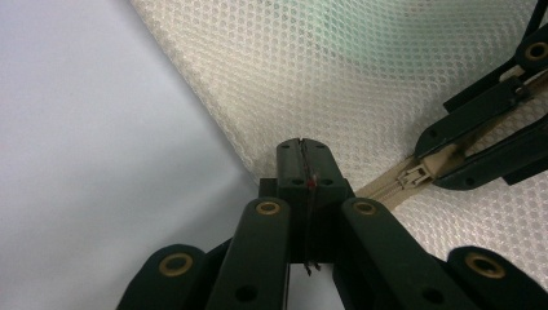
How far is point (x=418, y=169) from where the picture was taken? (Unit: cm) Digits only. 10.4
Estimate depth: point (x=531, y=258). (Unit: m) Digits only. 0.097
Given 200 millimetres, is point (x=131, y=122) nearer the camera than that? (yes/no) yes
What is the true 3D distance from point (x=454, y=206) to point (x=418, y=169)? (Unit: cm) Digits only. 2.0
